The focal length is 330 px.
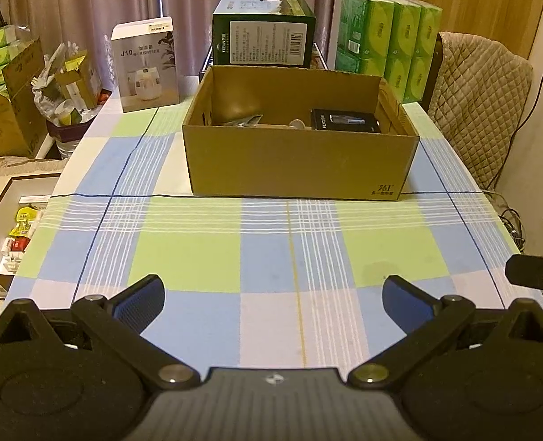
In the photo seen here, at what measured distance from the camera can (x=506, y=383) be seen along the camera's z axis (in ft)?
0.160

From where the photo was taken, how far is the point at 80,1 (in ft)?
3.989

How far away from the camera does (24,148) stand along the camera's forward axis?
1006 millimetres

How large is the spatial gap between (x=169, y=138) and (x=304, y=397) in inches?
24.94

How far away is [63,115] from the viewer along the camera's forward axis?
1.015m

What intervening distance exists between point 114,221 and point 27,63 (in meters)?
1.070

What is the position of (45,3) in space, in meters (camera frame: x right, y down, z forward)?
(-1.200, -1.110, 1.161)

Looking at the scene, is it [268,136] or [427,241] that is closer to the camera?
[268,136]

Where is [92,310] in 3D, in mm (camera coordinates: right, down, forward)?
(-51, 27, 84)

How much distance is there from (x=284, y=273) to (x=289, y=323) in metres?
0.072

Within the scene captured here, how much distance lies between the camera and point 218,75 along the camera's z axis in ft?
1.886

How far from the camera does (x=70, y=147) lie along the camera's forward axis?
1.115m

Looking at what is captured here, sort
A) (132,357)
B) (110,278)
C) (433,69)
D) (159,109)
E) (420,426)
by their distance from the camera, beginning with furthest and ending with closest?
(433,69) → (159,109) → (110,278) → (132,357) → (420,426)

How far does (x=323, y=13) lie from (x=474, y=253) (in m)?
1.427

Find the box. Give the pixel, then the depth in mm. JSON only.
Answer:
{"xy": [300, 165], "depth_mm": 471}

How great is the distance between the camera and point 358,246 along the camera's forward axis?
0.464 m

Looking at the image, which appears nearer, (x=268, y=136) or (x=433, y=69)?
(x=268, y=136)

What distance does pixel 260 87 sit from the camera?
59.7 centimetres
